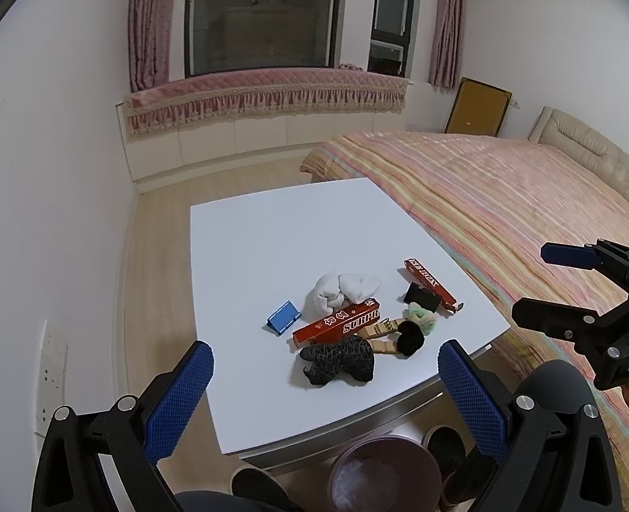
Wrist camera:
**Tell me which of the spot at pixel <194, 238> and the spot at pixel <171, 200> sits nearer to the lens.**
the spot at pixel <194, 238>

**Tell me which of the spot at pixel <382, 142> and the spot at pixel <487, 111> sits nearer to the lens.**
the spot at pixel <382, 142>

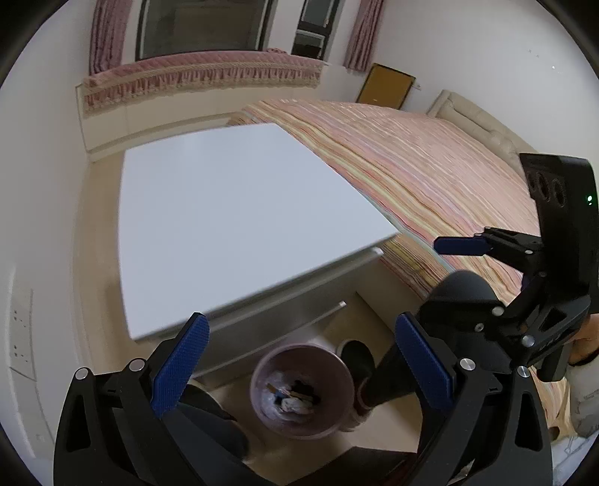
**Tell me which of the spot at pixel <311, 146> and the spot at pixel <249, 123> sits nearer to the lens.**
the spot at pixel <311, 146>

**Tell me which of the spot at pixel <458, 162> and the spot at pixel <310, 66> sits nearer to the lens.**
the spot at pixel <458, 162>

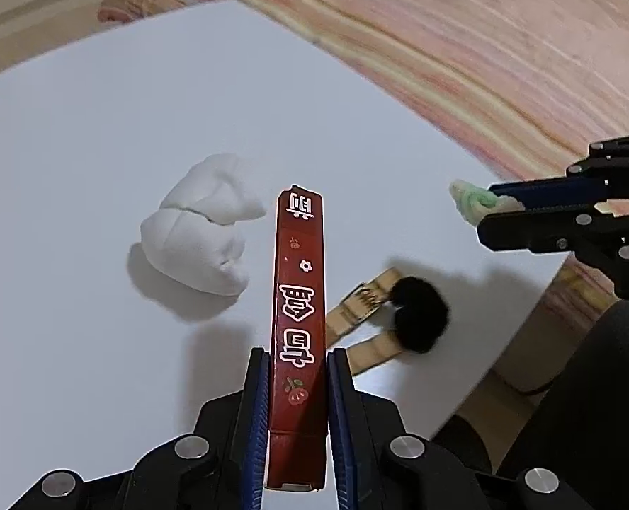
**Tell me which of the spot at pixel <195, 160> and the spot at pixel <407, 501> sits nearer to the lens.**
the spot at pixel <407, 501>

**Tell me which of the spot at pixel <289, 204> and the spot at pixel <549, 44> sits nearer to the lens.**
the spot at pixel <289, 204>

